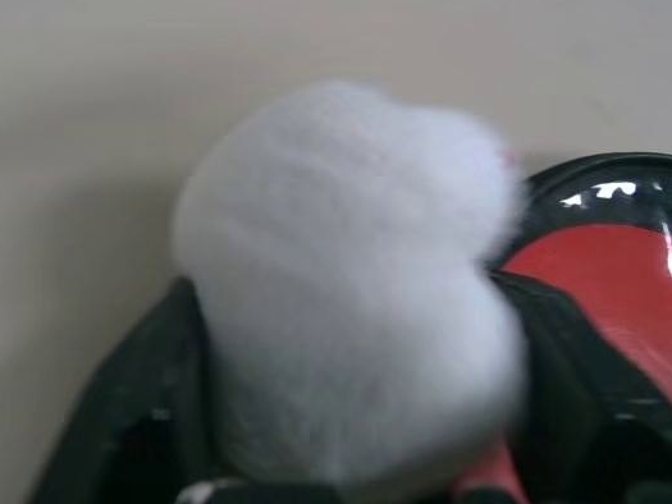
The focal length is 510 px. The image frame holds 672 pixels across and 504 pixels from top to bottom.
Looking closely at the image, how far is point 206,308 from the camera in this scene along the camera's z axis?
0.079m

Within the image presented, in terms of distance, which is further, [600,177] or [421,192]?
[600,177]

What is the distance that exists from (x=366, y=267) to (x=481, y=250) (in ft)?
0.070

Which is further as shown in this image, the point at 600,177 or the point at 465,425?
the point at 600,177

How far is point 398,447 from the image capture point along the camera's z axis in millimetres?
72

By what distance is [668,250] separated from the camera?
5.12 inches

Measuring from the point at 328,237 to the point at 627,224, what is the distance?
9.3 centimetres

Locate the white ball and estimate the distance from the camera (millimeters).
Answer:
(348, 302), 71 millimeters

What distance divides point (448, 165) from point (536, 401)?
0.037 m

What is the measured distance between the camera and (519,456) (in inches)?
3.05

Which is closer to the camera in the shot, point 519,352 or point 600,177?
point 519,352

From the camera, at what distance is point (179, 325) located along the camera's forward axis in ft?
0.241

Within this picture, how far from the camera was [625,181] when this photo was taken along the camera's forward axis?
12.9 cm

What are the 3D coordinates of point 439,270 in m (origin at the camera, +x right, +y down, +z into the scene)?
(0.015, 0.003, 0.075)

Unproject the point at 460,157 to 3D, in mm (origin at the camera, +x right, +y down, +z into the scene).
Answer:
(20, -15, 83)

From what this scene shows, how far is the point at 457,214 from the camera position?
79 millimetres

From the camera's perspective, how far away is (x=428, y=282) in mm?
74

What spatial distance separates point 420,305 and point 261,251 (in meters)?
0.024
